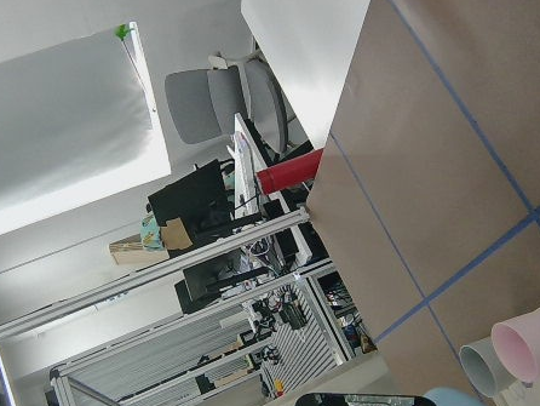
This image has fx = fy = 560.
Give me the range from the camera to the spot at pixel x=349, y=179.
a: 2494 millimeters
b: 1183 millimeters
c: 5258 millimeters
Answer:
b: 1183 millimeters
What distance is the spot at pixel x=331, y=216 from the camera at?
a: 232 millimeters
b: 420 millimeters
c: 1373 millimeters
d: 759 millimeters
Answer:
c: 1373 millimeters
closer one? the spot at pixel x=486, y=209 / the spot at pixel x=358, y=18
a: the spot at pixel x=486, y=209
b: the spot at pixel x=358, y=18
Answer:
a: the spot at pixel x=486, y=209
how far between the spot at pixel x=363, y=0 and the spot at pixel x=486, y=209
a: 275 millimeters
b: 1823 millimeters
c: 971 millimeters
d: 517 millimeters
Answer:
d: 517 millimeters
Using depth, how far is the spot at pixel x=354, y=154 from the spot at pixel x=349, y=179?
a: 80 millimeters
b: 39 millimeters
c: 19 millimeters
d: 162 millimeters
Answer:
a: 80 millimeters
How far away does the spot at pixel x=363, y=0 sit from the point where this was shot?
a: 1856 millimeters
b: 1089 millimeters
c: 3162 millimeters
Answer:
b: 1089 millimeters
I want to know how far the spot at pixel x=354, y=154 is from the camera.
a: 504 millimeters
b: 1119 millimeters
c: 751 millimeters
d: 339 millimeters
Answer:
b: 1119 millimeters
